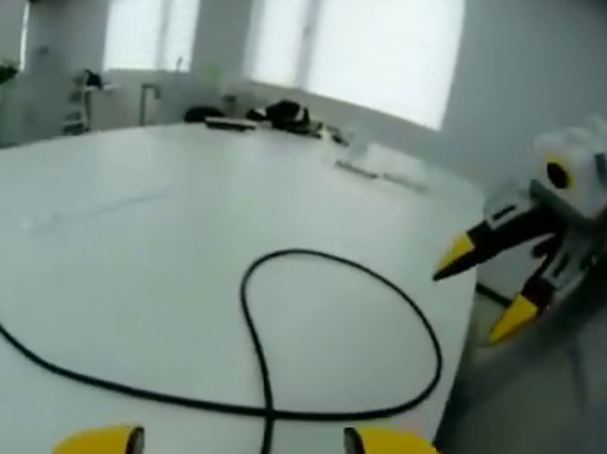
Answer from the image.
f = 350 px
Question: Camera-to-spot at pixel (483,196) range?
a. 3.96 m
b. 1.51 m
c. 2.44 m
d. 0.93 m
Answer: b

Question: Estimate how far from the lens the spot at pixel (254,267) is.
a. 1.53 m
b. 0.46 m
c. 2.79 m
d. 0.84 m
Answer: b

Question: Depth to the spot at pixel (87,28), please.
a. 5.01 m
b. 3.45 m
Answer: b

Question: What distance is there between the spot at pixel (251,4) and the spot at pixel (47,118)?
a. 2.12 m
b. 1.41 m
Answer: a

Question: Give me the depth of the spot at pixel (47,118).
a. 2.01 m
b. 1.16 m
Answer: b

